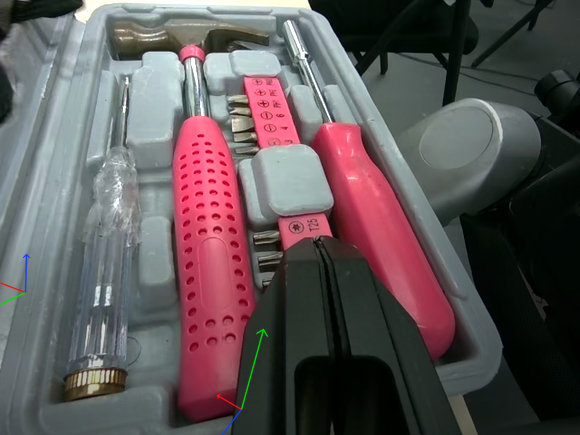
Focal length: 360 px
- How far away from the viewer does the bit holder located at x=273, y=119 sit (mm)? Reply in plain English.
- Maybe 142 mm.
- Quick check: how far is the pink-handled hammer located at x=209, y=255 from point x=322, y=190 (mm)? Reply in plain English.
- Approximately 42 mm.
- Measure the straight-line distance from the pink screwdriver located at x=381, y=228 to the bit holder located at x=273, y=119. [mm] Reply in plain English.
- I'd say 64 mm.
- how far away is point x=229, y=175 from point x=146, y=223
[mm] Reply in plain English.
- 31 mm
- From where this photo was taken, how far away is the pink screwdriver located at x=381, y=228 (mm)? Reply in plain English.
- I'd estimate 109 mm.
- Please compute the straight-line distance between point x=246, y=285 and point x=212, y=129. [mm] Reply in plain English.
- I get 64 mm.
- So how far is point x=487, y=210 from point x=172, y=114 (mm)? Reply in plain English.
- Somewhere around 252 mm.
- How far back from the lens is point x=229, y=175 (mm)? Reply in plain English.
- 121 mm.
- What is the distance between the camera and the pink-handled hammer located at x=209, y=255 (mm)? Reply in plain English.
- Its depth is about 102 mm.
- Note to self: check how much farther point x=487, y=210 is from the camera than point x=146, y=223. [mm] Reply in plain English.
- by 172 mm
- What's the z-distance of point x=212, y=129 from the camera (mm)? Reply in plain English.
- That's 133 mm.
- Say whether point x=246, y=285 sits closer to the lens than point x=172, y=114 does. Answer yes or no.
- Yes.
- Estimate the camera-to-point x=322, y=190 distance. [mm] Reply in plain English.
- It's roughly 117 mm from the lens.
